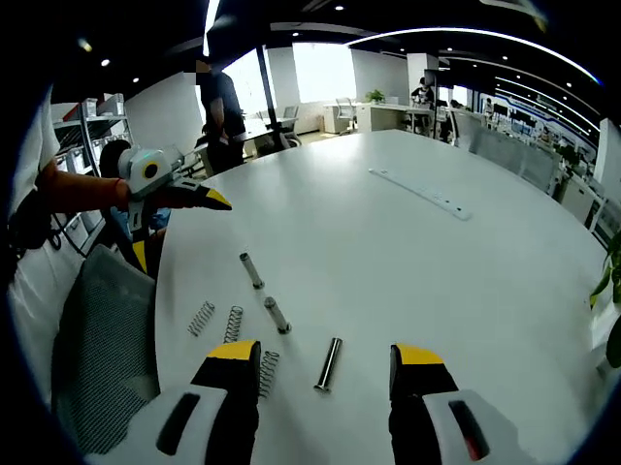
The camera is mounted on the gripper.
The actual distance between the spot at (192, 268) and the spot at (193, 127) is close to 160.9 inches.
The spot at (377, 283) is at a depth of 10.1 inches.
Ranking the spot at (404, 341) and the spot at (407, 109) by depth, the farther comes out as the spot at (407, 109).
Of the pair the spot at (283, 296) and the spot at (224, 260), the one farther out is the spot at (224, 260).
Between the spot at (192, 268) and the spot at (193, 127), the lens is nearest to the spot at (192, 268).
Measured in 3D, the distance from the spot at (224, 260) to the spot at (283, 296) is 5.5 inches.
